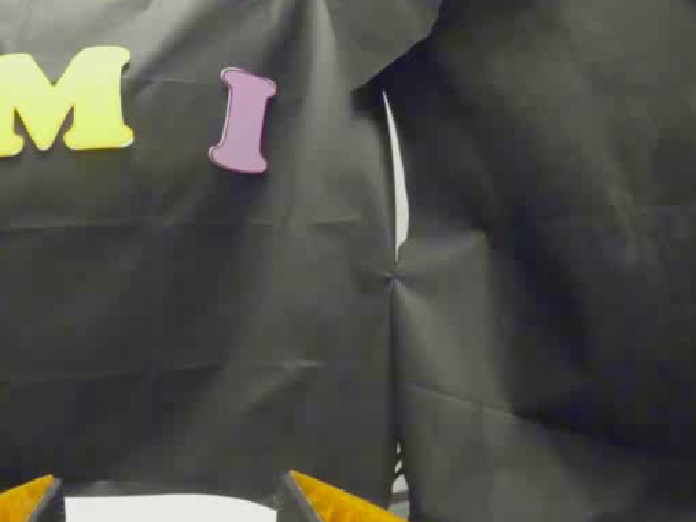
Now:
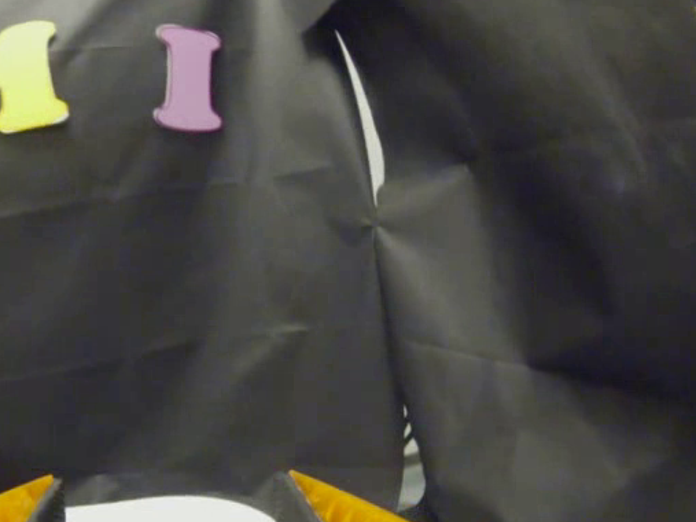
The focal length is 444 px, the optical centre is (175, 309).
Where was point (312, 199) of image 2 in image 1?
[339, 248]
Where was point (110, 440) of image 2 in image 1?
[121, 447]
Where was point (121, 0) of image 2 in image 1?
[192, 36]
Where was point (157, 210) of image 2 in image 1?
[199, 241]
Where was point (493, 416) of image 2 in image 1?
[477, 455]
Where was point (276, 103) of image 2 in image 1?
[319, 155]
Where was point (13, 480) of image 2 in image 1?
[18, 478]
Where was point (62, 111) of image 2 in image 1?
[127, 137]
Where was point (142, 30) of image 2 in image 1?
[208, 69]
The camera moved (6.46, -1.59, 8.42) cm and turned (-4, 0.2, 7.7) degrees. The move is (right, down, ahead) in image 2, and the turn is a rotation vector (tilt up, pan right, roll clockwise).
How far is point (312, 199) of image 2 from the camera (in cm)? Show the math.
In image 1: (339, 248)
Lens distortion: too large to triangulate
Estimated depth ~ 97.1 cm
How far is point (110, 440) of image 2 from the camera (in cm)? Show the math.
In image 1: (121, 447)
Lens distortion: too large to triangulate
Estimated depth ~ 102.3 cm
